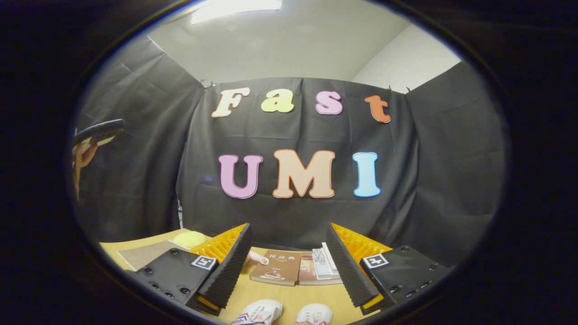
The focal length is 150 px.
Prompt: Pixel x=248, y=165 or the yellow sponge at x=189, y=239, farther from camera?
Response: pixel x=248, y=165

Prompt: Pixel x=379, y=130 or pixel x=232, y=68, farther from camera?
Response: pixel x=232, y=68

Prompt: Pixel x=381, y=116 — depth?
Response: 90.2 centimeters

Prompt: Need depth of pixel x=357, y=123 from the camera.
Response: 91.6 centimeters

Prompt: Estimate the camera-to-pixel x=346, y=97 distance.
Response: 97.3 centimeters

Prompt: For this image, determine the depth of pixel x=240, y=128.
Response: 98.7 centimeters

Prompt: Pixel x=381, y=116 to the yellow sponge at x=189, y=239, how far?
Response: 146.8 centimeters

